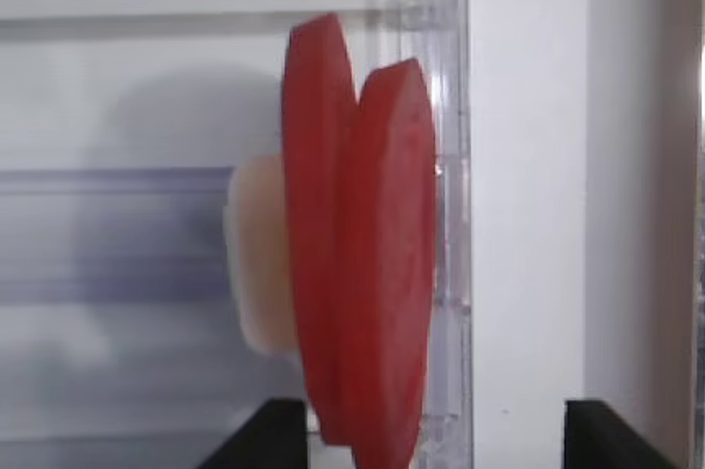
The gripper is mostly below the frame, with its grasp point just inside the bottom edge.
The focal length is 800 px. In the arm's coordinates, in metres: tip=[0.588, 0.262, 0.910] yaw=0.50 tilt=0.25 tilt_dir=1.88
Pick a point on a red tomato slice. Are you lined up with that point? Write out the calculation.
Red tomato slice: at (386, 203)
Going straight down, the gripper lands at: (428, 395)
Offset right in the picture ~ -0.007 m
Offset up in the picture ~ 0.038 m
Picture right, in the arm's axes = (cos(yaw), sin(yaw)) = (cos(0.50), sin(0.50)) = (0.878, 0.479)
Picture up, in the arm's axes = (-sin(yaw), cos(yaw)) = (-0.479, 0.878)
Move = offset right * picture right + offset up * picture up = -0.007 * (0.878, 0.479) + 0.038 * (-0.479, 0.878) = (-0.024, 0.030) m
New position = tip + move = (0.588, 0.262) + (-0.024, 0.030) = (0.564, 0.292) m
Length of the move = sqrt((-0.024)**2 + 0.030**2) = 0.038 m
Lined up (within 0.02 m)? 0.038 >= 0.02, so no
